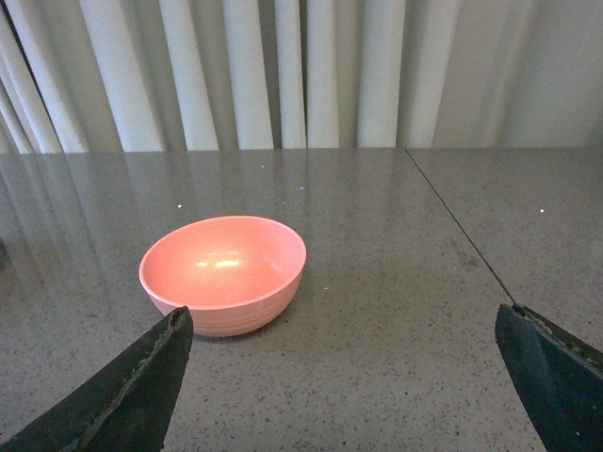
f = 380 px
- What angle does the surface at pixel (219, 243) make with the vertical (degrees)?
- around 18 deg
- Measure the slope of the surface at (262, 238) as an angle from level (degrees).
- around 80 deg
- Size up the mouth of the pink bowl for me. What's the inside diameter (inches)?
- around 5.2 in
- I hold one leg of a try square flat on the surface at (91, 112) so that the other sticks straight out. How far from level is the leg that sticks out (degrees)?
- around 0 deg
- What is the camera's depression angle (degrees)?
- around 29 deg
